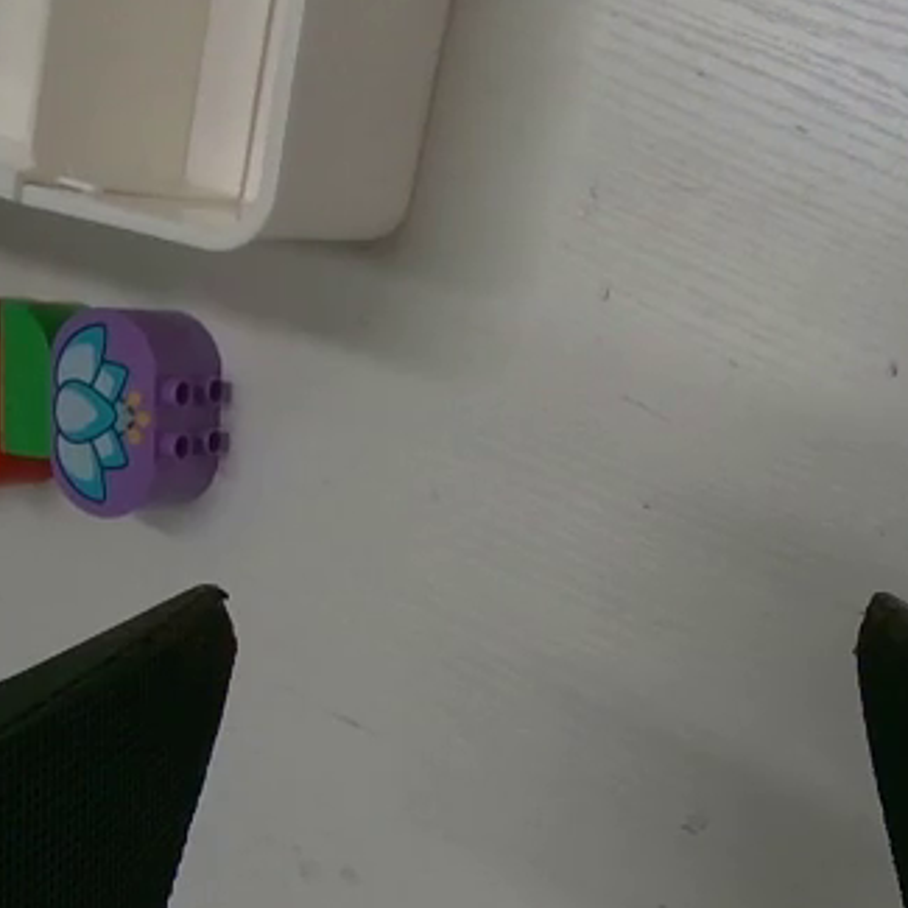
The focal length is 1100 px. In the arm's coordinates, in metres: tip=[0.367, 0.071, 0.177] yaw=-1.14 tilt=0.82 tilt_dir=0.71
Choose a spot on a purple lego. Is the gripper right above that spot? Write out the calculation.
Purple lego: pixel (143, 392)
Spot straight below the gripper: (735, 495)
Error right in the picture ≈ -0.170 m
Error up in the picture ≈ 0.026 m
Picture right, in the arm's axes = (cos(yaw), sin(yaw)) = (cos(-1.14), sin(-1.14)) = (0.418, -0.909)
Picture up, in the arm's axes = (-sin(yaw), cos(yaw)) = (0.909, 0.418)
Move = error right × picture right + error up × picture up = -0.170 × (0.418, -0.909) + 0.026 × (0.909, 0.418) = (-0.047, 0.165) m
New position = tip + move = (0.367, 0.071) + (-0.047, 0.165) = (0.320, 0.236) m
Distance to move = √((-0.047)² + 0.165²) = 0.172 m
Lined up (within 0.02 m)? 0.172 ≥ 0.02, so no
